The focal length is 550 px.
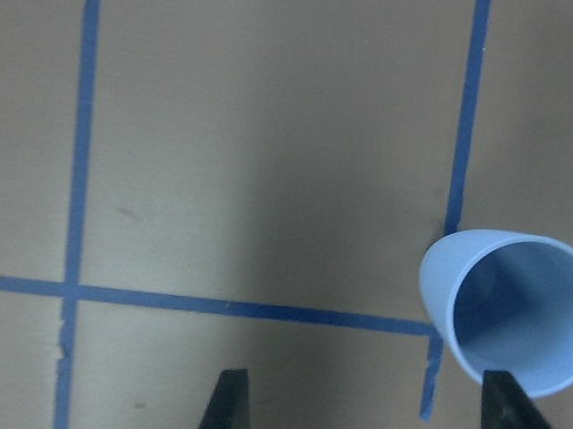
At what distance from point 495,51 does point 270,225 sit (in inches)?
7.25

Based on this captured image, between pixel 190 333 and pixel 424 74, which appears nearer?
pixel 424 74

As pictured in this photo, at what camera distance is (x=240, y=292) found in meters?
0.365

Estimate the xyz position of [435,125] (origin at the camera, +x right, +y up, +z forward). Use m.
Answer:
(0.097, 0.058, 0.348)

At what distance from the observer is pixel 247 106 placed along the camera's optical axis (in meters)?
0.350

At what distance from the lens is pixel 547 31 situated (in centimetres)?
33.8

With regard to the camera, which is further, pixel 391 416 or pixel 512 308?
pixel 391 416

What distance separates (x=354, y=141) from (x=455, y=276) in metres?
0.124

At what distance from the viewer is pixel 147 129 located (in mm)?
354

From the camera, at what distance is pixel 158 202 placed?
35.9 cm

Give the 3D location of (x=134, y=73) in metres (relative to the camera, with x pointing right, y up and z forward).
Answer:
(-0.096, 0.090, 0.350)

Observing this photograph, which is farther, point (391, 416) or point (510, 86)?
point (391, 416)

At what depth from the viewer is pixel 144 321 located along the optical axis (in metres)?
0.369

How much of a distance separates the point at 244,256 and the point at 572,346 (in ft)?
0.655

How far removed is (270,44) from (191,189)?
0.106 metres

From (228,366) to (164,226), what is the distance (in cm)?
10.3

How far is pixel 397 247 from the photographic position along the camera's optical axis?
0.358 m

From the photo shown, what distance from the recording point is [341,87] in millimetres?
347

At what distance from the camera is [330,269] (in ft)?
1.184

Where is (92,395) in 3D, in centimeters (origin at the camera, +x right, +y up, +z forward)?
(-12.9, -12.1, 37.6)

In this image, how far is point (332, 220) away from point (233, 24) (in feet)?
0.460
